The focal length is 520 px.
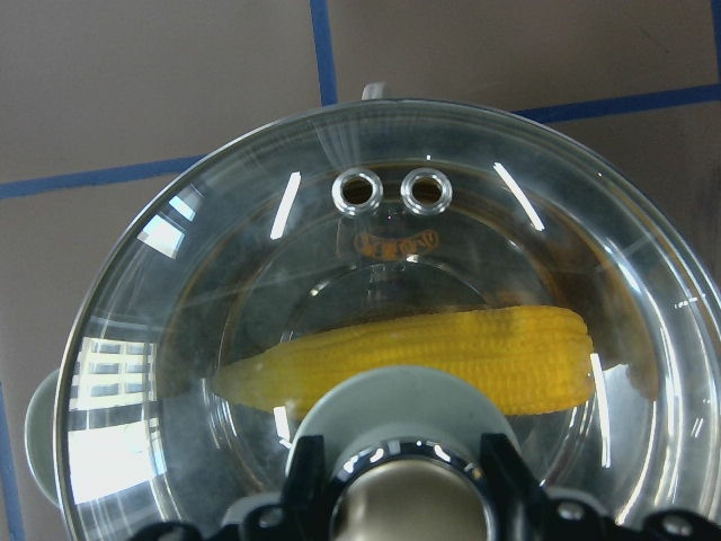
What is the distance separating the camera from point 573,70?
0.32 m

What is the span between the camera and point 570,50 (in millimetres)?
314

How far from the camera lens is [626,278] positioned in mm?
205

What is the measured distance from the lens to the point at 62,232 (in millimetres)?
332

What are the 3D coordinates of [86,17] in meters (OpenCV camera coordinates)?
(-0.177, -0.157, 0.326)

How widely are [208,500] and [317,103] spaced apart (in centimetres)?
22.8

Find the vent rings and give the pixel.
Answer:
(357, 178)

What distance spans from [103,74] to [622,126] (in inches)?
12.73

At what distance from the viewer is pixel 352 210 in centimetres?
22.4

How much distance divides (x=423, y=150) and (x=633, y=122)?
18.3cm

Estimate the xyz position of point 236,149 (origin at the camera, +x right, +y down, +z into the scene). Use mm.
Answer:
(-48, -43, 191)

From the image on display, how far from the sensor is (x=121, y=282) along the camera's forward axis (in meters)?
0.19

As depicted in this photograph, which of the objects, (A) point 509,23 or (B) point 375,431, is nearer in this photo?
(B) point 375,431

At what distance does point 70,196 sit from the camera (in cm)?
33.1

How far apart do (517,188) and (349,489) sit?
13.5 cm

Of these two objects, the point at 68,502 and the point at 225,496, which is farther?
the point at 225,496

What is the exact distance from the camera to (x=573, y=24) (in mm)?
314

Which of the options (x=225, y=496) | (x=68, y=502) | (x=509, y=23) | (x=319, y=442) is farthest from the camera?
(x=509, y=23)
